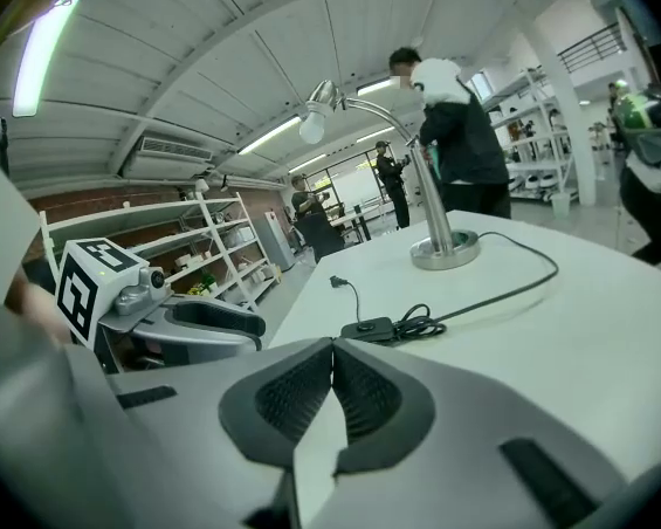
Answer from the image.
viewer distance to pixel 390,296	0.303 meters
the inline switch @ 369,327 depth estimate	0.197 meters
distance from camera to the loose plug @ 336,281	0.413 meters
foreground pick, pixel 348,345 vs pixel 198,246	pixel 348,345
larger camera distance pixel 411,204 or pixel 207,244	pixel 411,204
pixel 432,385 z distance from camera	0.051 meters
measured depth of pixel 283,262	4.193 meters
